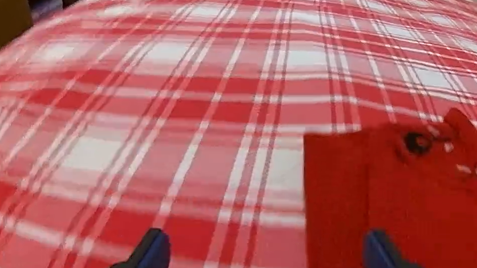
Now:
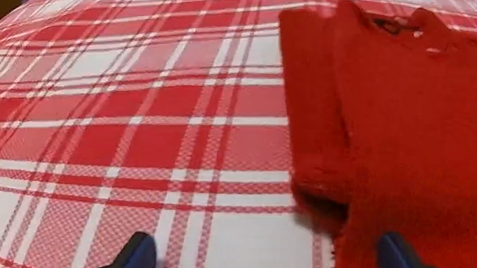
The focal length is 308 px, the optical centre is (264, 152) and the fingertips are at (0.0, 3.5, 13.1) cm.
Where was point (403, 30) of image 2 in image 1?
[434, 144]
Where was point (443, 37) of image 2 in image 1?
[473, 149]
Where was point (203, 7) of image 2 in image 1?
[217, 88]
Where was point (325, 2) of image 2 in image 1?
[351, 95]
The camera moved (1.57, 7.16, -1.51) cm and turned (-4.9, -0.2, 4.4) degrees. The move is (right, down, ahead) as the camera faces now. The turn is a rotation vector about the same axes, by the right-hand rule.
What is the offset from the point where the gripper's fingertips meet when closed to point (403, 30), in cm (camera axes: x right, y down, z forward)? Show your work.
Same point in image 1: (434, 144)
Lens distortion: too large to triangulate
Depth ≈ 24.2 cm
Right of the camera ≈ 12.5 cm
Down from the camera ≈ -11.0 cm
From the fingertips = (right, down, depth) - fingertips = (12.5, -11.0, 24.2) - (0.0, 3.5, 13.1) = (12.5, -14.5, 11.1) cm
Between the fingers? no
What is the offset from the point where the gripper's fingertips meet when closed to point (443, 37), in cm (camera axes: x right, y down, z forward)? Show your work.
Same point in image 1: (473, 149)
Lens distortion: too large to triangulate
Depth ≈ 24.1 cm
Right of the camera ≈ 17.0 cm
Down from the camera ≈ -10.9 cm
From the fingertips = (right, down, depth) - fingertips = (17.0, -10.9, 24.1) - (0.0, 3.5, 13.1) = (17.0, -14.4, 11.0) cm
Between the fingers? no
